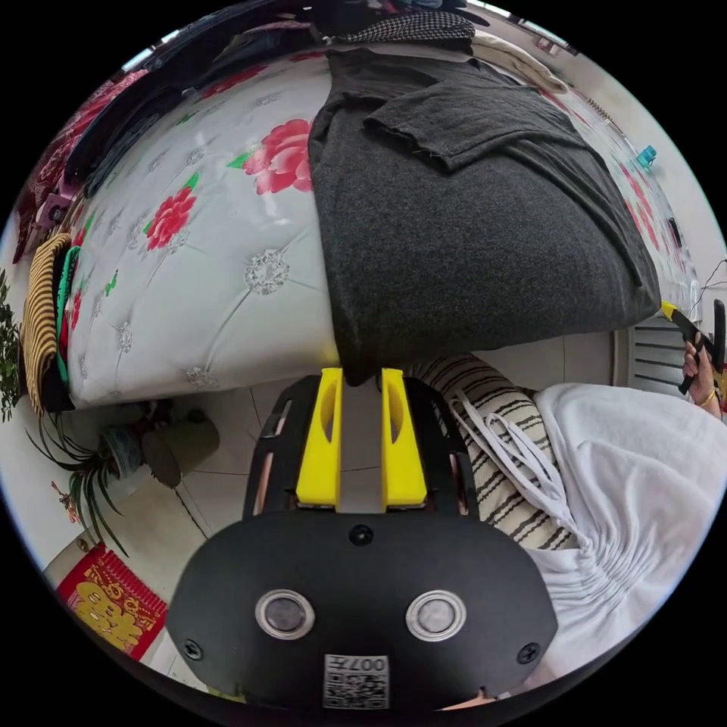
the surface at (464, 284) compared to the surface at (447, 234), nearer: The surface at (447, 234).
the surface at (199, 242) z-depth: 16.4cm.
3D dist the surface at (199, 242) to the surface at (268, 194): 9.1cm.
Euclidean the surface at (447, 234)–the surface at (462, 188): 7.7cm.
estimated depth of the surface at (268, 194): 16.5cm.
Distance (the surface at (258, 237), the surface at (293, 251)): 5.0cm.
